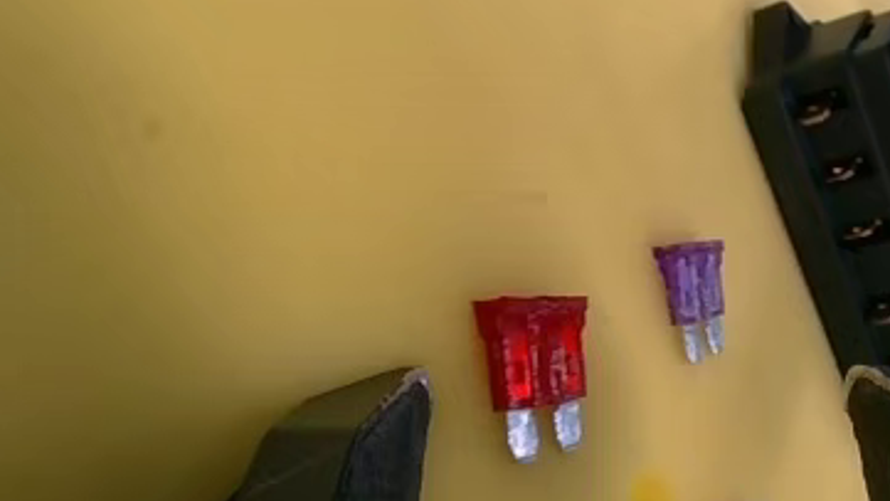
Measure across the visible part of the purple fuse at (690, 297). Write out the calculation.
Real span ≈ 1.8 cm
Edge pixels: (688, 243), (693, 361)
Span in pixels = sqrt((693 - 688)^2 + (361 - 243)^2) = 118 px
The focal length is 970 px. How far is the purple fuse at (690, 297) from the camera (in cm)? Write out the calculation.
Distance = focal length * real span / span in pixels = 970 * 1.8 / 118 = 14.8 cm
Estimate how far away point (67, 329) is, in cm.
6.9
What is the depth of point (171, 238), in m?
0.08
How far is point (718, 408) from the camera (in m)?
0.15
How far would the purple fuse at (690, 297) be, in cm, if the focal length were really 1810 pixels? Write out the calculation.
Distance = focal length * real span / span in pixels = 1810 * 1.8 / 118 = 27.6 cm
